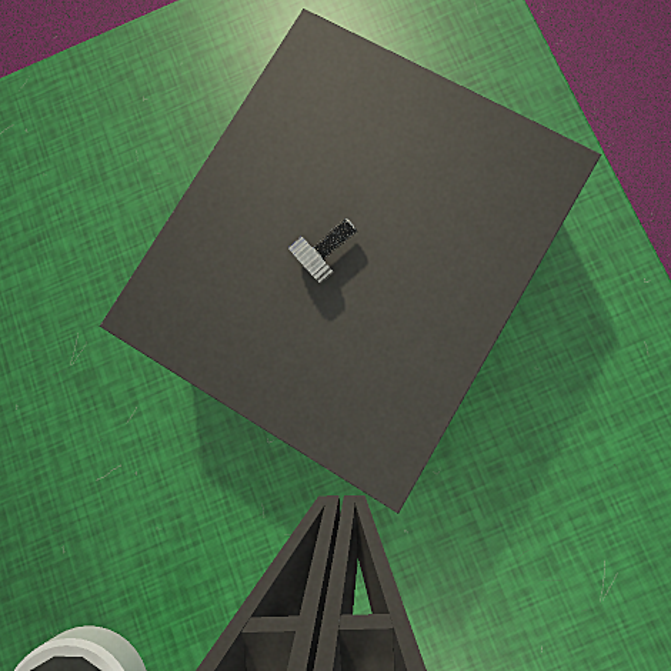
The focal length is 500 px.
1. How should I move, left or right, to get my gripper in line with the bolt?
Left
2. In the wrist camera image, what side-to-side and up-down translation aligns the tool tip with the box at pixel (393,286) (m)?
Right 0.008m / up 0.000m
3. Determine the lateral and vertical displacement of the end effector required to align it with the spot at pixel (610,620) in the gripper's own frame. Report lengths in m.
Right 0.143m / down 0.214m
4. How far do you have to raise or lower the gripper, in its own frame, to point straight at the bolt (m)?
Up 0.018m
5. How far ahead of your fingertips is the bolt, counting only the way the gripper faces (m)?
0.176m
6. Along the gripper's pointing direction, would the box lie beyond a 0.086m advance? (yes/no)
Yes
